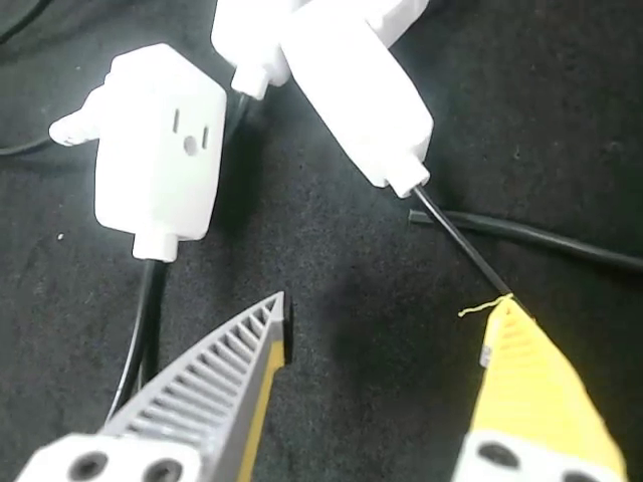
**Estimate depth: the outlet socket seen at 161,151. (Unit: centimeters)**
Around 12.0 cm.

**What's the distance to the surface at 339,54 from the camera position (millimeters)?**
It's 120 mm away.

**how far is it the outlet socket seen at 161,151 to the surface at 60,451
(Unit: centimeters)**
roughly 7.4 cm

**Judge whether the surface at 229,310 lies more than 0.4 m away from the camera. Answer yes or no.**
no

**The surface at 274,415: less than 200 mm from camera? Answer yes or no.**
yes

